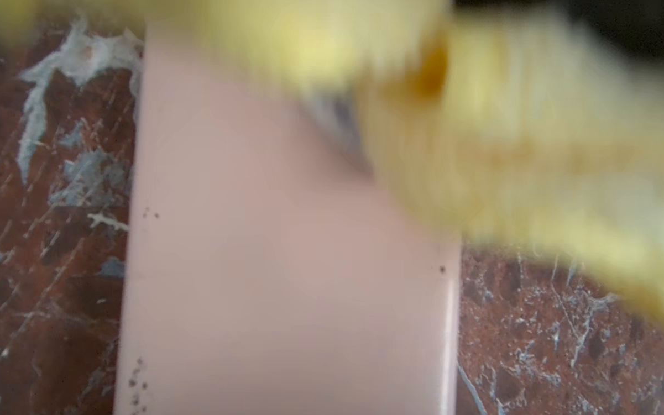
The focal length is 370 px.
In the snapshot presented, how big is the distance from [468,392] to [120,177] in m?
0.137

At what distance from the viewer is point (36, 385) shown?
0.082 m

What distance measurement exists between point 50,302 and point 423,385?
91 millimetres

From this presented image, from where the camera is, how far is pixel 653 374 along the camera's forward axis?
19.2 cm

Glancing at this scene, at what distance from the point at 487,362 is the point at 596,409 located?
6.5 centimetres

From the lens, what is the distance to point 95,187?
3.58 inches

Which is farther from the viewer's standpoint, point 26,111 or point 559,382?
point 559,382

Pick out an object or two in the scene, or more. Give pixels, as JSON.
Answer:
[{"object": "pink case", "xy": [283, 325]}]

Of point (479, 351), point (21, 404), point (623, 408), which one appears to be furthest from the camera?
point (623, 408)

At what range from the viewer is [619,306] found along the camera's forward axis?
0.604 ft

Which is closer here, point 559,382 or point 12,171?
point 12,171

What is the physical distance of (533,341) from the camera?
159 millimetres

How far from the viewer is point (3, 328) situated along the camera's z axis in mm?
80

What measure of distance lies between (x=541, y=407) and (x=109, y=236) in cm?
17.0

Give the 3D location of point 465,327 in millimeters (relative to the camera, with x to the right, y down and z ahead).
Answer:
(48, 42, 144)

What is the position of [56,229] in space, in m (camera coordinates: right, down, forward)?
(-0.071, 0.005, 0.086)

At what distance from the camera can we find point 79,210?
3.50 inches

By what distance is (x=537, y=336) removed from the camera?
160mm
